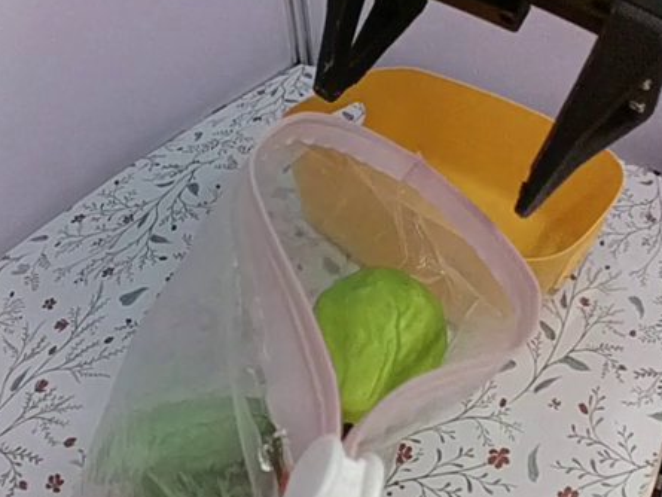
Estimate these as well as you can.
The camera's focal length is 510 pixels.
**Question:** Find the depth of the spot at pixel (405, 100). Answer in inches. Just the number.
**Answer:** 22.8

**Question:** How far away from the viewer does the spot at pixel (118, 9) sit? Answer in inches. Just the number.
**Answer:** 22.6

**Question:** Need to know the nearer one: the spot at pixel (574, 136) or the spot at pixel (516, 463).
**Answer:** spot at pixel (574, 136)

